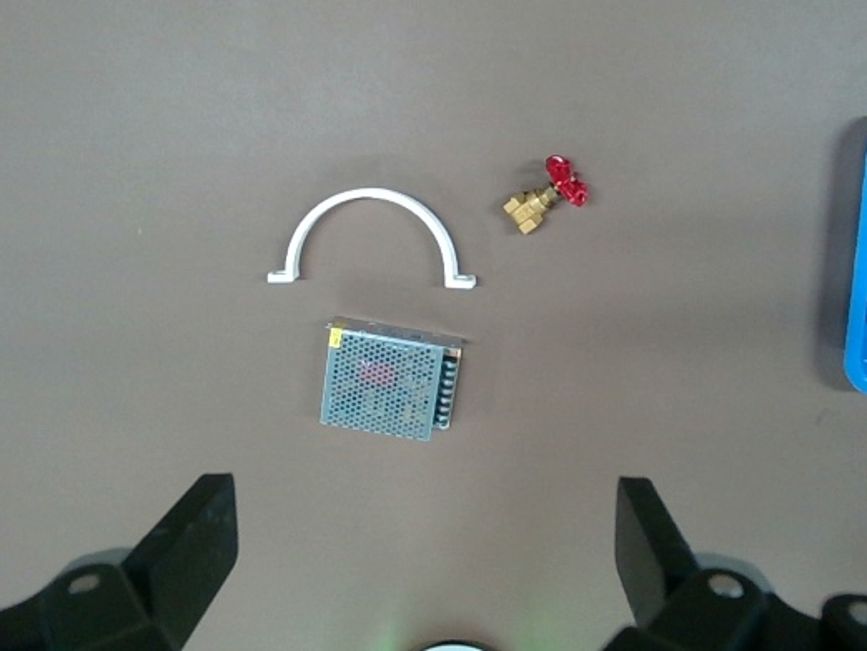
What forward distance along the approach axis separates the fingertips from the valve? Ignoring sideways offset, the valve is ahead of the fingertips along the gripper's pointing direction by 0.437 meters.
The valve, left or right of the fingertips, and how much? Laterally, the valve lies away from the gripper tips by 0.063 meters right.
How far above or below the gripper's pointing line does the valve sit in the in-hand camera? On the wrist cam picture, the valve is away from where the fingers aim, vertically, by 0.080 meters up.
